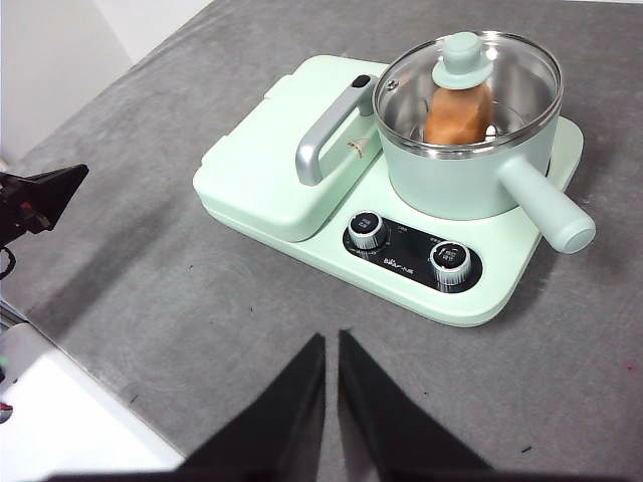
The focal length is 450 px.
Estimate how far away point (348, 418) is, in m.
0.104
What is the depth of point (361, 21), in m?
0.794
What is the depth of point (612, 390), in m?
0.355
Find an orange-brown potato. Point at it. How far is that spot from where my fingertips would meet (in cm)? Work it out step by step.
Where the fingertips would meet: pixel (333, 348), depth ≈ 12.3 cm
Orange-brown potato: pixel (460, 114), depth ≈ 38.8 cm
Ahead = object depth - fingertip depth = 38.8 - 12.3 = 26.5 cm
Right of the fingertips ≈ 11.1 cm
Down from the fingertips ≈ -13.6 cm
Total distance = √(ahead² + right² + down²) = √(26.5² + 11.1² + (-13.6)²) = 31.8 cm
